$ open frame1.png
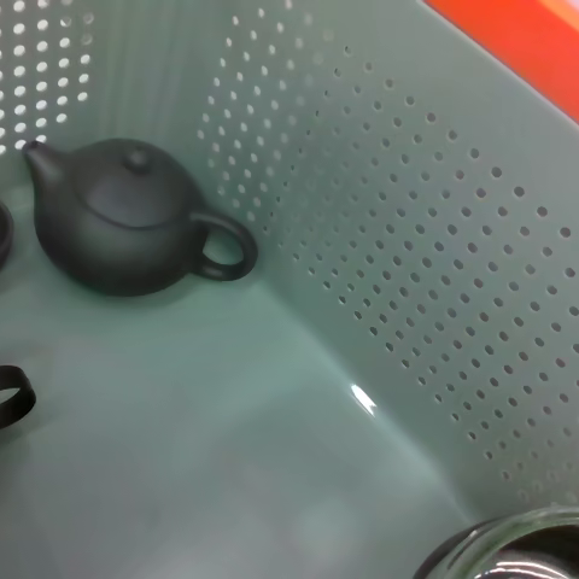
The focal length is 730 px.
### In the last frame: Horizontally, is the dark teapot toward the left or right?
left

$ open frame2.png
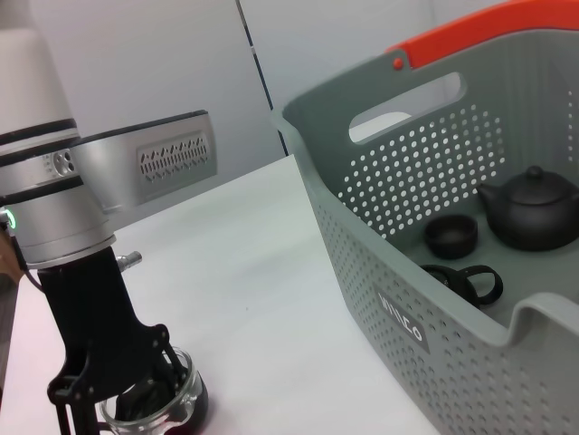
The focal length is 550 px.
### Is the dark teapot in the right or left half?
right

